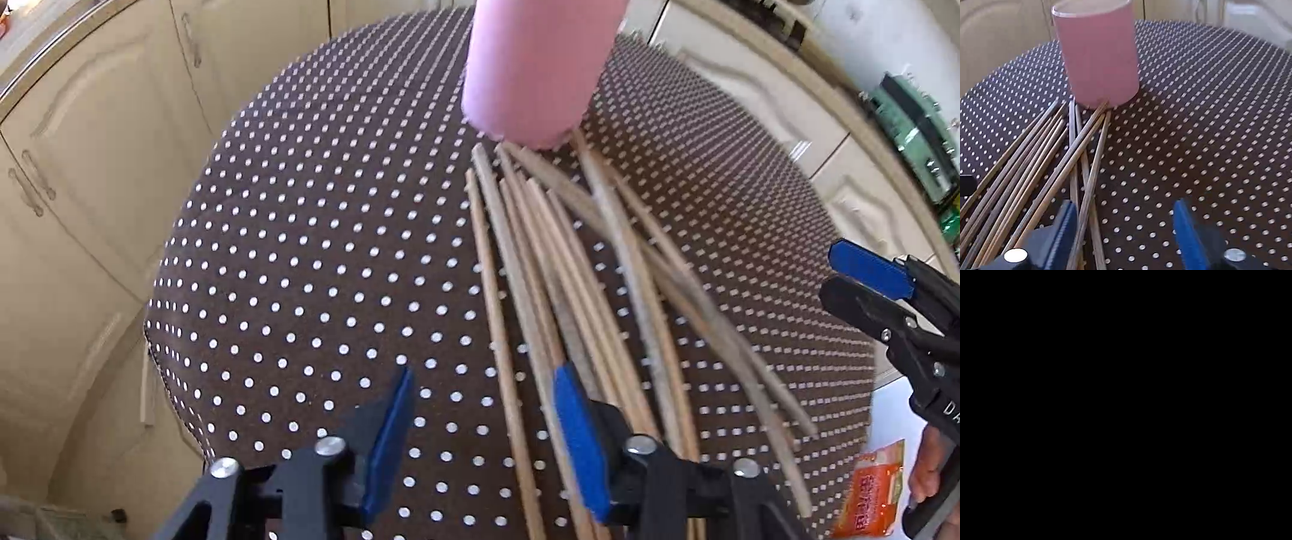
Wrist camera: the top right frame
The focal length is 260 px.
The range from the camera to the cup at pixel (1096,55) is 23.3 cm.
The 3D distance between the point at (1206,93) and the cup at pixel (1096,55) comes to 13.5 cm.
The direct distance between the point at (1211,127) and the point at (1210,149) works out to 2.9 cm.
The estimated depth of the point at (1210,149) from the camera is 23.2 cm.
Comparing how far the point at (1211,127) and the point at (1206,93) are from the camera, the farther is the point at (1206,93).
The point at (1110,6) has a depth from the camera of 25.4 cm.
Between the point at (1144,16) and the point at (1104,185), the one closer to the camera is the point at (1104,185).
